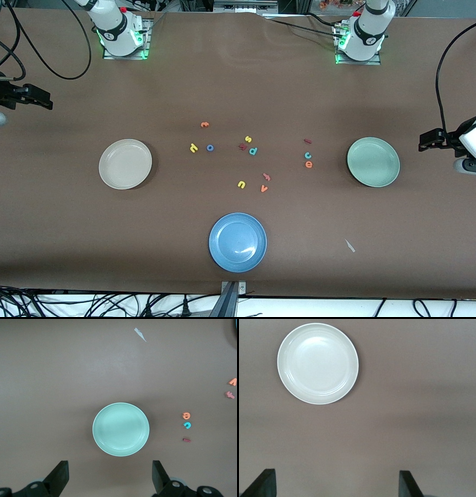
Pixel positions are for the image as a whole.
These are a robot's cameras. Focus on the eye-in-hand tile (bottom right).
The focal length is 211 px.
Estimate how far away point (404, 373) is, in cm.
53.9
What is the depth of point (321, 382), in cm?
54.5
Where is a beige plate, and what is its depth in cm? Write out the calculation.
Position in the image: (318, 363)
Edge pixels: (314, 323), (321, 404)
Size in pixels = √((321 - 314)² + (404 - 323)²) = 81 px
True size ≈ 20.0 cm
Distance = focal length · true size / size in pixels = 211 · 20.0 / 81 = 52.1 cm
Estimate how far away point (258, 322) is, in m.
0.51
